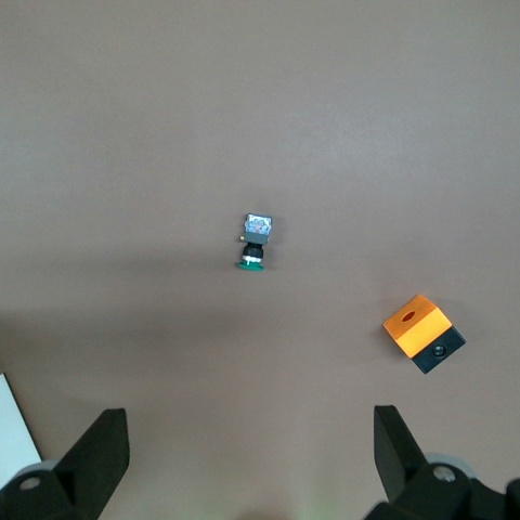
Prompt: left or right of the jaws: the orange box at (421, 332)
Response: Hmm, right.

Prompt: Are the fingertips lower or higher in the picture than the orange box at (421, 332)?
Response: In the picture, the fingertips appear lower than the orange box at (421, 332).

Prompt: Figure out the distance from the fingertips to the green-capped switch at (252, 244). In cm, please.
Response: I'd put it at 43.6 centimeters.

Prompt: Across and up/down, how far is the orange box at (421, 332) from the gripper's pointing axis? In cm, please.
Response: You'd move 20.3 centimeters right and 7.8 centimeters down.

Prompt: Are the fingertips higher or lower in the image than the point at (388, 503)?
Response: The fingertips are higher in the image.

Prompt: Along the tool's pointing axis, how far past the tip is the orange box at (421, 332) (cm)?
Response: 38.0 centimeters forward.

